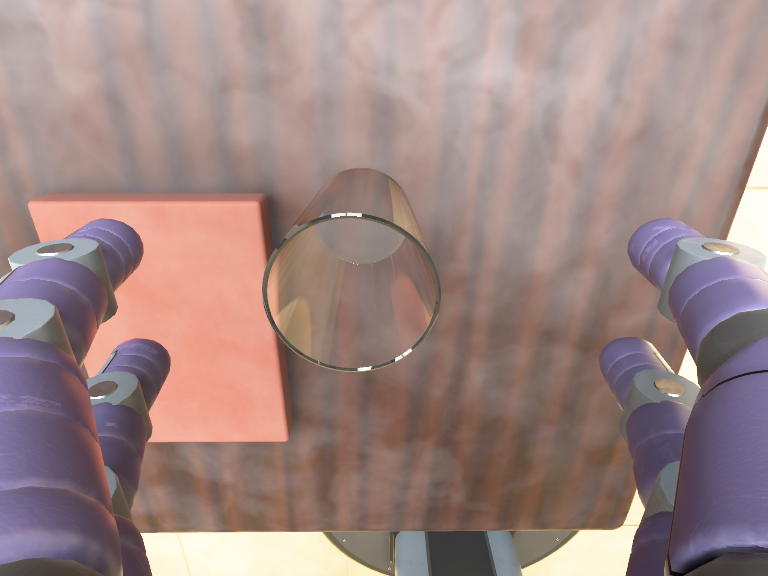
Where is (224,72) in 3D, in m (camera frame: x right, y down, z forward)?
(-0.085, -0.115, 0.238)

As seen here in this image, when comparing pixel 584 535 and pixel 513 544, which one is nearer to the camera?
pixel 513 544

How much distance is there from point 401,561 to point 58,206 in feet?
2.76

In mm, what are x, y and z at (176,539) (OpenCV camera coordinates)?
(-618, 749, 1324)

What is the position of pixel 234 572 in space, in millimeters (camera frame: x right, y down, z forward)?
(-469, 893, 1396)

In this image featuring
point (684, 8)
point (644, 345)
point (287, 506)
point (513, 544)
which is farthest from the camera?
point (513, 544)

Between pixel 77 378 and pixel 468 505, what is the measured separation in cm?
38.1

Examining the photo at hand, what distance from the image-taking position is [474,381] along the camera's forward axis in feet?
1.08

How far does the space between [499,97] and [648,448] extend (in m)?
0.20

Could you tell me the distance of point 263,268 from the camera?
0.27m

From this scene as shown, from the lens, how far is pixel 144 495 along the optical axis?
14.97 inches

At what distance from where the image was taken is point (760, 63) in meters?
0.24

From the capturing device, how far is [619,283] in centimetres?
29.5

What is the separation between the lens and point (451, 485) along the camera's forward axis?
0.38 meters

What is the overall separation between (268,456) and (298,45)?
0.976ft

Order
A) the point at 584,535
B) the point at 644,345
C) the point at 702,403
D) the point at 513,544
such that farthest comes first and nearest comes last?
the point at 584,535, the point at 513,544, the point at 644,345, the point at 702,403

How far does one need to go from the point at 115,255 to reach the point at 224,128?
0.15 metres

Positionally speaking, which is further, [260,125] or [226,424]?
[226,424]

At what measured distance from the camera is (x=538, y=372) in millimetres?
327

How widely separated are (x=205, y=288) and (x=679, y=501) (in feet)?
0.85

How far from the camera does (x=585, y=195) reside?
26.9 centimetres

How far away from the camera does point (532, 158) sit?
10.20 inches

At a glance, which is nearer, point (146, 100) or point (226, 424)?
point (146, 100)
